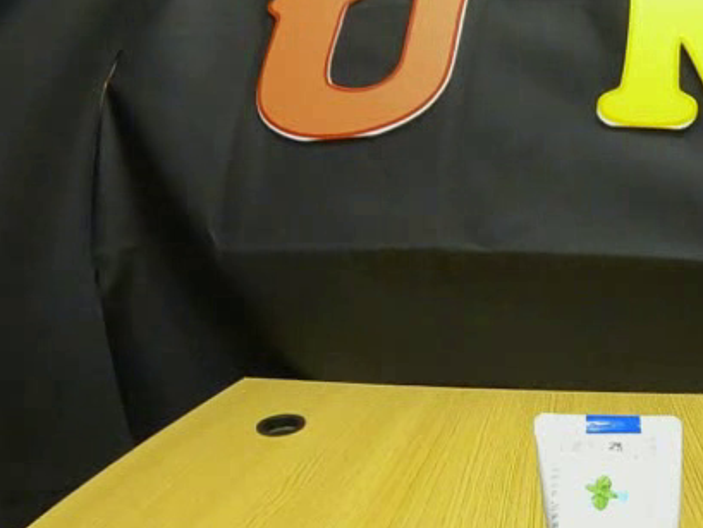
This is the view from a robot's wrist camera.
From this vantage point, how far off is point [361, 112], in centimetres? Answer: 63.0 cm
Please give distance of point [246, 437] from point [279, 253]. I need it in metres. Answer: 0.243 m
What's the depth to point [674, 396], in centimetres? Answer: 49.5 cm
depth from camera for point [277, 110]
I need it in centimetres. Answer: 66.8 cm
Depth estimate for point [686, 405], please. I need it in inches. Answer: 18.4 in
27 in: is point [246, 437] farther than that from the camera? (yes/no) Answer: no
